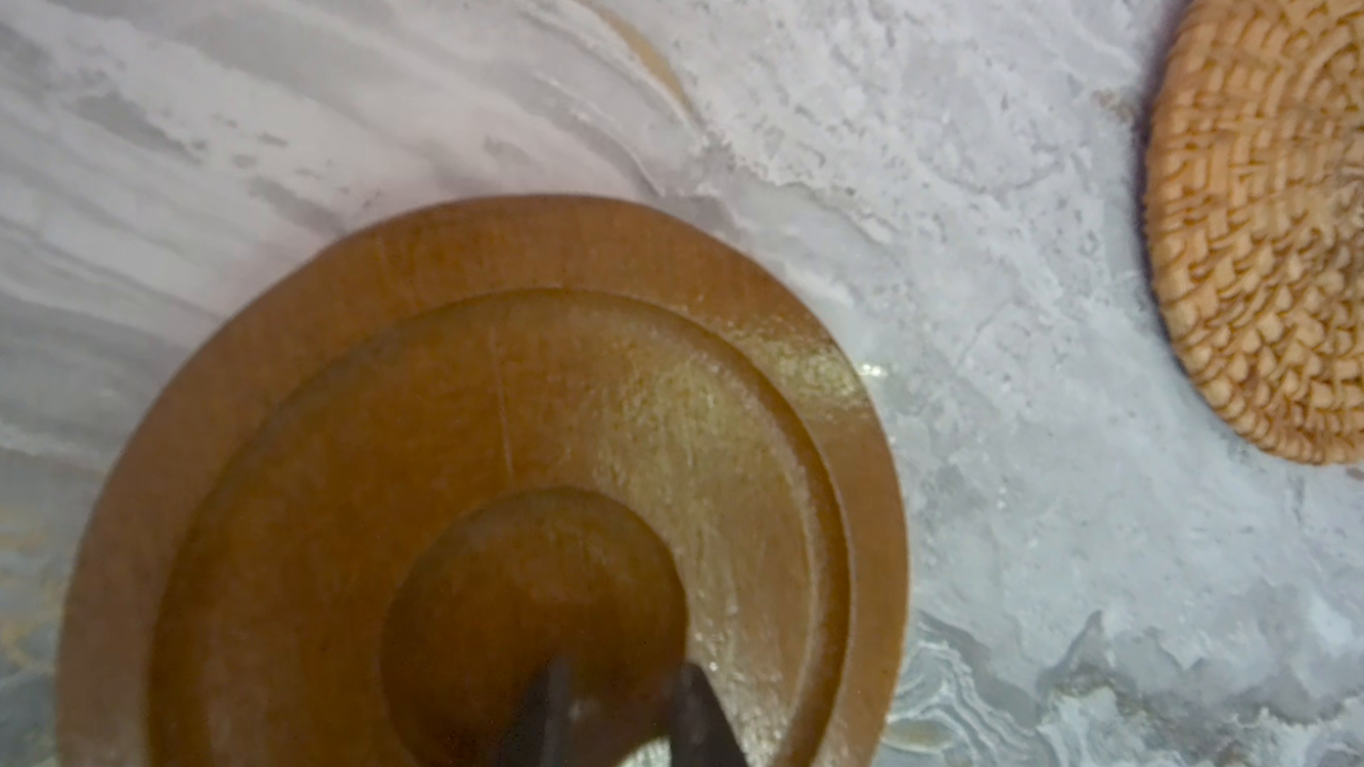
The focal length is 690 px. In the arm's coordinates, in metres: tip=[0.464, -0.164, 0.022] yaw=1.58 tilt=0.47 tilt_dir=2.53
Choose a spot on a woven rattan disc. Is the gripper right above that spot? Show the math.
Woven rattan disc: at (1353, 153)
Going straight down, the gripper lands at: (617, 689)
Offset right in the image ≈ 0.147 m
Offset up in the image ≈ 0.073 m
Image right, in the arm's axes = (cos(yaw), sin(yaw)) = (cos(1.58), sin(1.58)) = (-0.009, 1.000)
Image up, in the arm's axes = (-sin(yaw), cos(yaw)) = (-1.000, -0.009)
Move = offset right · image right + offset up · image up = 0.147 · (-0.009, 1.000) + 0.073 · (-1.000, -0.009) = (-0.074, 0.146) m
New position = tip + move = (0.464, -0.164) + (-0.074, 0.146) = (0.390, -0.018) m
Length of the move = √((-0.074)² + 0.146²) = 0.164 m
Lined up (within 0.02 m)? 0.164 ≥ 0.02, so no
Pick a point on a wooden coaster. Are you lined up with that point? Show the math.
Wooden coaster: at (528, 439)
Going straight down, the gripper lands at: (617, 689)
Offset right in the image ≈ -0.012 m
Offset up in the image ≈ 0.035 m
Image right, in the arm's axes = (cos(yaw), sin(yaw)) = (cos(1.58), sin(1.58)) = (-0.009, 1.000)
Image up, in the arm's axes = (-sin(yaw), cos(yaw)) = (-1.000, -0.009)
Move = offset right · image right + offset up · image up = -0.012 · (-0.009, 1.000) + 0.035 · (-1.000, -0.009) = (-0.035, -0.012) m
New position = tip + move = (0.464, -0.164) + (-0.035, -0.012) = (0.429, -0.176) m
Length of the move = √((-0.035)² + (-0.012)²) = 0.037 m
Lined up (within 0.02 m)? 0.037 ≥ 0.02, so no
